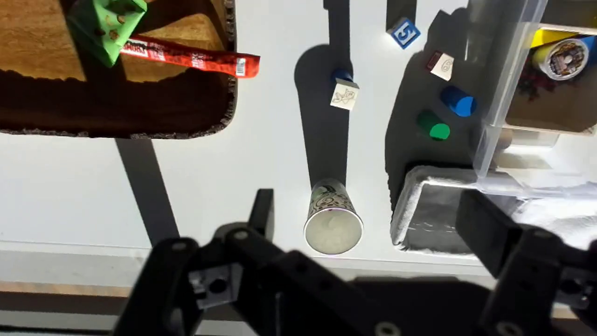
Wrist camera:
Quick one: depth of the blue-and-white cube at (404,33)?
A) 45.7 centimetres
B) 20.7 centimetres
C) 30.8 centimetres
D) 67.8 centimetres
A
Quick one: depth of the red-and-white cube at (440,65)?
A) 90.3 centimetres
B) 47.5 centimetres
B
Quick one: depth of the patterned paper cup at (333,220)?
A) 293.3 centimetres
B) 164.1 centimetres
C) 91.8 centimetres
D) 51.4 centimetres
D
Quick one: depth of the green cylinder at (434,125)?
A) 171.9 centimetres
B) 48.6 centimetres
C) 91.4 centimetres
B
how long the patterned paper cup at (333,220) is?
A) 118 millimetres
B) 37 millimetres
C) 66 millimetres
A
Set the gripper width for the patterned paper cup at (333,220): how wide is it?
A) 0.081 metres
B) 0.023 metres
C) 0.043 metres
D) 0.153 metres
A
